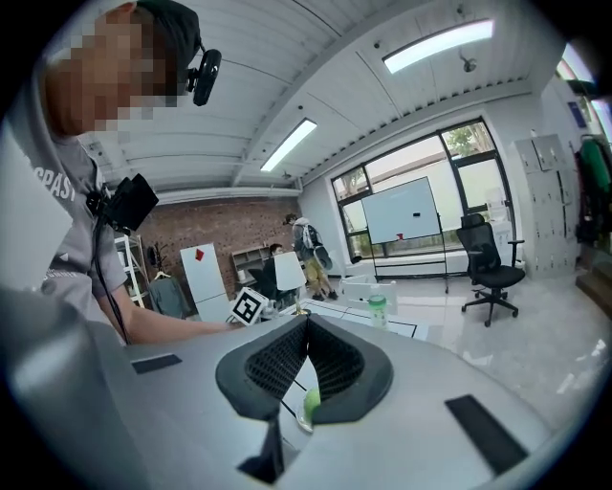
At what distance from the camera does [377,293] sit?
44.2 cm

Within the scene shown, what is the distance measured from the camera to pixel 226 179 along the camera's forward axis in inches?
107.59

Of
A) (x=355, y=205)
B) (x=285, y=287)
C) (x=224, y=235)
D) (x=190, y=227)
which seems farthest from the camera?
(x=355, y=205)

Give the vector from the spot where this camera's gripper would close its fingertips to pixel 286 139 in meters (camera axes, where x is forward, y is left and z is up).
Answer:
(1.490, 0.253, 1.417)

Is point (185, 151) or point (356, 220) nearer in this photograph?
point (185, 151)

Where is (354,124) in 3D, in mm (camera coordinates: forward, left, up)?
(1931, -793, 2016)

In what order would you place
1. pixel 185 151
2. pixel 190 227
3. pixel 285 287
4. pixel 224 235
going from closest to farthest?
pixel 285 287, pixel 185 151, pixel 190 227, pixel 224 235

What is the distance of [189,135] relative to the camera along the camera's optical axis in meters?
1.270

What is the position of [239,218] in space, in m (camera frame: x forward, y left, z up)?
(3.019, 1.496, 0.602)

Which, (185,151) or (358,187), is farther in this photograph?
(358,187)

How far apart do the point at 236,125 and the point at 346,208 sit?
2.860 meters

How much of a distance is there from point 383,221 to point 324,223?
5.568ft

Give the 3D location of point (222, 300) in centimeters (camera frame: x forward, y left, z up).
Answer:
(205.9, 136.1, -87.7)

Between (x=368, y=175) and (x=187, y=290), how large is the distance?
169.89 inches

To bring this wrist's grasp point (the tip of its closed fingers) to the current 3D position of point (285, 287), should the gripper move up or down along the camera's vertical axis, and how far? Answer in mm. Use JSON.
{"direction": "down", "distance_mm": 157}

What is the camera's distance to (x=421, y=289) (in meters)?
1.967

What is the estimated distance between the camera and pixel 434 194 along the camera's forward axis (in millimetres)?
2048

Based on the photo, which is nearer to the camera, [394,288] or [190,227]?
[394,288]

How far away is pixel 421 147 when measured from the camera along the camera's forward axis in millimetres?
1975

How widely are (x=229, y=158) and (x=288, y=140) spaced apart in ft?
3.917

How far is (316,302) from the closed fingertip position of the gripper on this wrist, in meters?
0.875

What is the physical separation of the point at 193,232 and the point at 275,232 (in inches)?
73.56

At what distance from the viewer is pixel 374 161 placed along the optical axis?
2674mm

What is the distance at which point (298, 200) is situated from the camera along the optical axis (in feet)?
13.858

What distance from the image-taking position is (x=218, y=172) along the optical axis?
2.381 meters

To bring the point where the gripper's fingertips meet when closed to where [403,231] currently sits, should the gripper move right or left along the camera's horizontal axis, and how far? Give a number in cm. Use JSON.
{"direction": "right", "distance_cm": 158.7}

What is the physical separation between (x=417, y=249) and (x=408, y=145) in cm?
205.2
